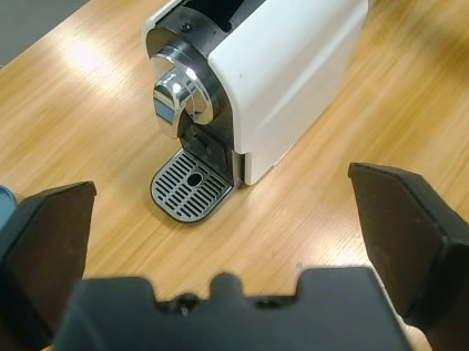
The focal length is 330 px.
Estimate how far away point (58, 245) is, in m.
0.095
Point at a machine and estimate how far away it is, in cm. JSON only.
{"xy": [251, 47], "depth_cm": 22.6}
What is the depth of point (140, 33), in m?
0.511
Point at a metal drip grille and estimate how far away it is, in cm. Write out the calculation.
Location: (189, 189)
Endpoints: (161, 168), (213, 209)
Span in pixels = sqrt((213 - 161)^2 + (209 - 168)^2) = 66 px
Actual span: about 8.3 cm
Depth = focal length * actual span / span in pixels = 330 * 8.3 / 66 = 41.5 cm
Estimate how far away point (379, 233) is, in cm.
10.1
